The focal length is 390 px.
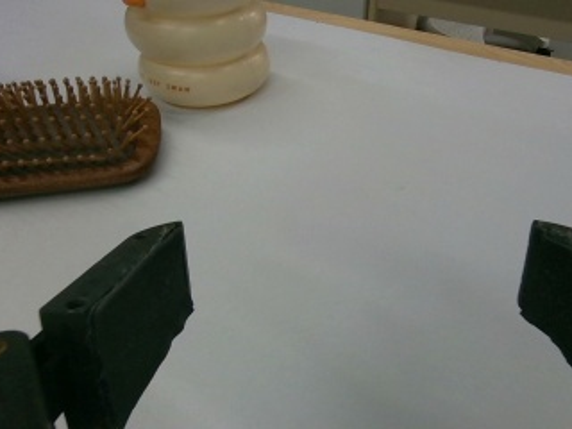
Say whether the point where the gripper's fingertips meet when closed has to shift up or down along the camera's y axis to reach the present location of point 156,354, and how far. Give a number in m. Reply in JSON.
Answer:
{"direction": "down", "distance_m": 0.022}

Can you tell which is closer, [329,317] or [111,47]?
[329,317]

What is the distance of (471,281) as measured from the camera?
6.99 inches

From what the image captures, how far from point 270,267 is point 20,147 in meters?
0.17

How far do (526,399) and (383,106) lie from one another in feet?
0.73

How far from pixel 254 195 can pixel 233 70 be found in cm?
11.3

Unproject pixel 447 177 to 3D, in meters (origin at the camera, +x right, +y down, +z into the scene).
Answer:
(0.100, -0.023, 0.231)

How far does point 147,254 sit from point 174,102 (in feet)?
0.80

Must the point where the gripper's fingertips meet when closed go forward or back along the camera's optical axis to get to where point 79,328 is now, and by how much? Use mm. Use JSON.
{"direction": "back", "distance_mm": 49}

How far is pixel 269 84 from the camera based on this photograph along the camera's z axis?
33.0cm

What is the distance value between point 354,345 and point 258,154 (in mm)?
144

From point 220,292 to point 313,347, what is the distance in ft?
0.17

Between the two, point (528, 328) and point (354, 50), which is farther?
point (354, 50)

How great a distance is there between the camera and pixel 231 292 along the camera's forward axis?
18.2cm

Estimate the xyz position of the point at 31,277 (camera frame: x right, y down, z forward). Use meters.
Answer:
(-0.120, 0.030, 0.195)

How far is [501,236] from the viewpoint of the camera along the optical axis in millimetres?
196

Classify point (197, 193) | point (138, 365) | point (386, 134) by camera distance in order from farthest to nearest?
point (386, 134) > point (197, 193) > point (138, 365)

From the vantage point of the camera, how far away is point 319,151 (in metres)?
0.26

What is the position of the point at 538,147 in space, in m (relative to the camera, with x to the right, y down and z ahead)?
(0.173, -0.046, 0.250)

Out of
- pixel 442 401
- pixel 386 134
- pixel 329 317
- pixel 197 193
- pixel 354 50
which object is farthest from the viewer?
pixel 354 50

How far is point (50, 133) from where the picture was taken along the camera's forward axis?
0.25 metres

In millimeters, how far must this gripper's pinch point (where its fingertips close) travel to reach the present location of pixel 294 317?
73

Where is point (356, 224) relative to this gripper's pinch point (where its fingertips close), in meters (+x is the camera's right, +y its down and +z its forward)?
(0.019, -0.001, 0.097)

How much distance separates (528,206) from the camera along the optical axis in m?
0.21

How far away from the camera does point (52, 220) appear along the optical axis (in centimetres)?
22.3

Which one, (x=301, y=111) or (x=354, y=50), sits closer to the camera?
(x=301, y=111)

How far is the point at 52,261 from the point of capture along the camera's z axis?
202mm
